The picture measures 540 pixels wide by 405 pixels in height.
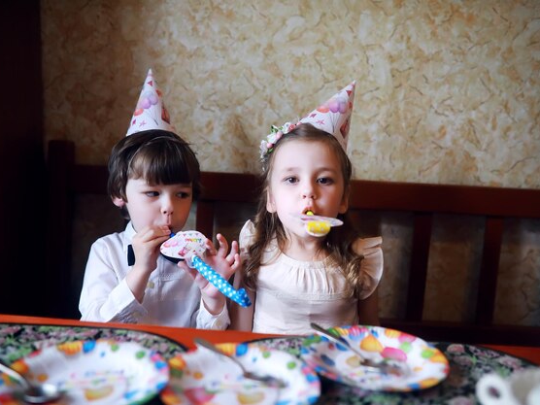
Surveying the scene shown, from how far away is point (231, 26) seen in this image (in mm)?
1366

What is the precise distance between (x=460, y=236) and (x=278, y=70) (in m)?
0.77

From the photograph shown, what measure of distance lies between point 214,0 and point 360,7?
1.40 feet

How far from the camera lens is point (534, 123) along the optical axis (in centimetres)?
140

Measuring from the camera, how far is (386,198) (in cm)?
136

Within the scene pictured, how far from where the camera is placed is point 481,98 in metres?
1.39

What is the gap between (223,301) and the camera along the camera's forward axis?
40.5 inches

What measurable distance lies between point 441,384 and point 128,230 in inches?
32.4

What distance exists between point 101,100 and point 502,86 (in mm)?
1203

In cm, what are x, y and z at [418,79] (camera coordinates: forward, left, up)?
(138, -44, 36)

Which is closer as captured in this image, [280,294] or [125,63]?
[280,294]

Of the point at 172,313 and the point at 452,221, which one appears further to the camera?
the point at 452,221

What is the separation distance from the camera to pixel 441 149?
1411 millimetres

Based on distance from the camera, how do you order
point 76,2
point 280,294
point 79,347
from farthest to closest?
1. point 76,2
2. point 280,294
3. point 79,347

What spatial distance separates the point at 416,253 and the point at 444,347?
69 cm

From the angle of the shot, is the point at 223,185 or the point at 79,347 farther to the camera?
the point at 223,185

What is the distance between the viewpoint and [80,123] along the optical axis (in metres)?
1.41

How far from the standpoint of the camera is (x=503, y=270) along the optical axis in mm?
1492

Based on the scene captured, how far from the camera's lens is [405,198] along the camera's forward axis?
136 centimetres

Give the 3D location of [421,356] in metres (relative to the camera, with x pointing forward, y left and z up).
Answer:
(0.70, -0.23, -0.23)

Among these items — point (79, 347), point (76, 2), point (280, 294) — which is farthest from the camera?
point (76, 2)

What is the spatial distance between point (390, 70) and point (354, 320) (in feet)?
2.41

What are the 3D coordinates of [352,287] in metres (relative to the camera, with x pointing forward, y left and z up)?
(1.09, -0.19, -0.20)
